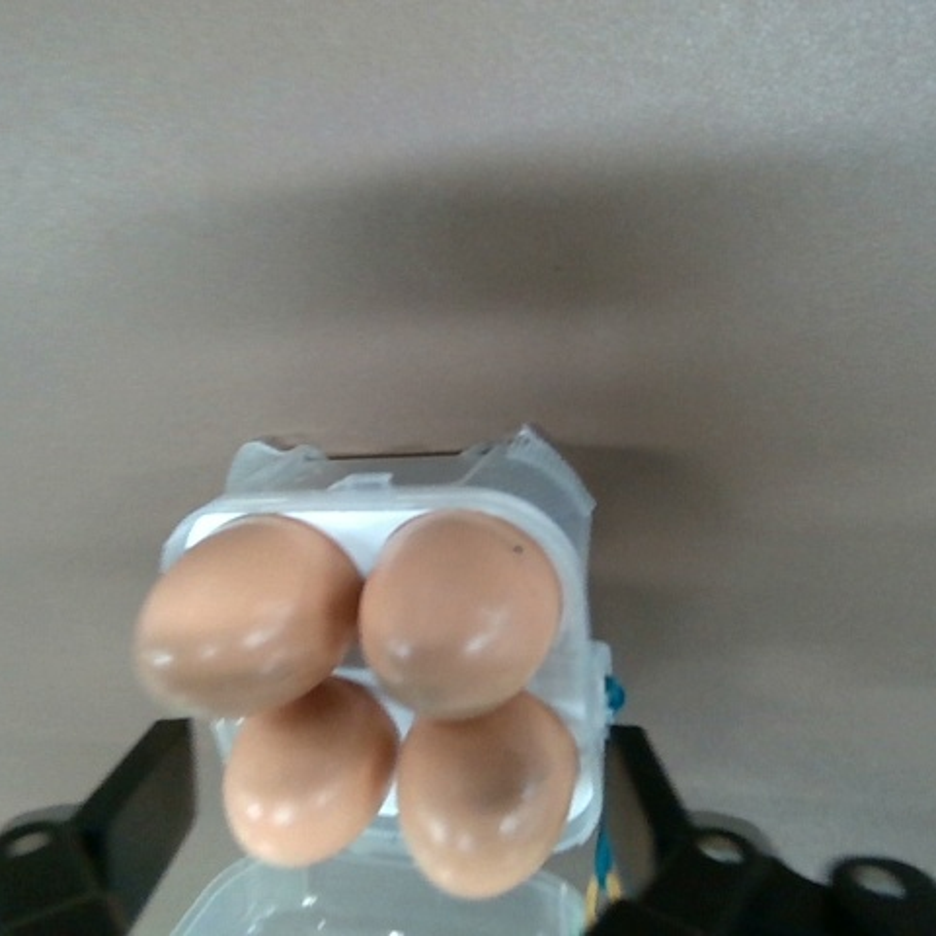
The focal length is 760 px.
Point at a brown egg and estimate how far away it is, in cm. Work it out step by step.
Position in the image: (486, 780)
Edge pixels: (401, 822), (576, 776)
Size in the image = √((576 - 401)² + (822 - 776)²) = 181 px
Physical size ≈ 4.0 cm
Distance from the camera = focal length · physical size / size in the image = 760 · 4.0 / 181 = 16.8 cm
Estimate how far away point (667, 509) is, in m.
0.181
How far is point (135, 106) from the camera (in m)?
0.175
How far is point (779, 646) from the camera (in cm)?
18.8
